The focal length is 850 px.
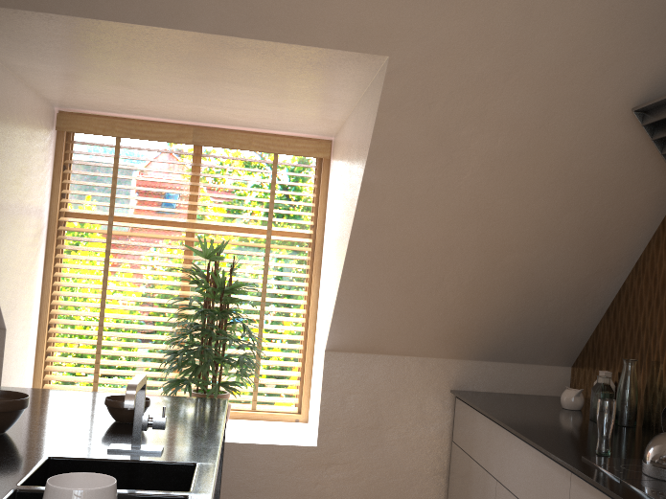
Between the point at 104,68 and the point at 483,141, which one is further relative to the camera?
the point at 104,68

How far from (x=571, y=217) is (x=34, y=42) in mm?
2136

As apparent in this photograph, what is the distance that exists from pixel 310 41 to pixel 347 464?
7.19 feet

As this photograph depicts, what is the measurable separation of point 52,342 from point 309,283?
1370 millimetres

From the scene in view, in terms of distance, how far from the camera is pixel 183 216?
186 inches

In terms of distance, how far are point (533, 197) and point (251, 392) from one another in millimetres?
2039

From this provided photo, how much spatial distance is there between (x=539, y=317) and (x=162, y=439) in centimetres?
198

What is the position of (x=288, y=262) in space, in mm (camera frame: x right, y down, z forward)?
(-244, 75, 4778)

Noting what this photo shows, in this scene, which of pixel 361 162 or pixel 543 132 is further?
pixel 361 162

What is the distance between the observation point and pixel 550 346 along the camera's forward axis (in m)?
4.09

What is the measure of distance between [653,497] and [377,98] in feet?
5.25

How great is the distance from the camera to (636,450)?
2901 mm

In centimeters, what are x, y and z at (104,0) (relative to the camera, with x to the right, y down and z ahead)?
(-70, -76, 266)

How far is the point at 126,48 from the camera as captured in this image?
10.0ft

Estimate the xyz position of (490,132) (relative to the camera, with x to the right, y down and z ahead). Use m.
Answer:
(0.57, -0.42, 3.05)

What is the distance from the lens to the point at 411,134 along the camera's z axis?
3.06 meters

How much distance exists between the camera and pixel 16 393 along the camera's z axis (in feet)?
8.71

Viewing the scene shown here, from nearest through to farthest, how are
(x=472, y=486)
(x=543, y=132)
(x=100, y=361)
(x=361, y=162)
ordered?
1. (x=543, y=132)
2. (x=361, y=162)
3. (x=472, y=486)
4. (x=100, y=361)

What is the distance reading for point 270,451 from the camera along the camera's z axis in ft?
13.4

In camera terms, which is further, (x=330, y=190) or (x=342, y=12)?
(x=330, y=190)

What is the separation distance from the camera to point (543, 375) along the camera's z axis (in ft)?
13.8

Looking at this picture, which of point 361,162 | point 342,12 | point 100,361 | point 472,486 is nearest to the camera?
point 342,12

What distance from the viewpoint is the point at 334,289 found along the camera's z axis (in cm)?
389
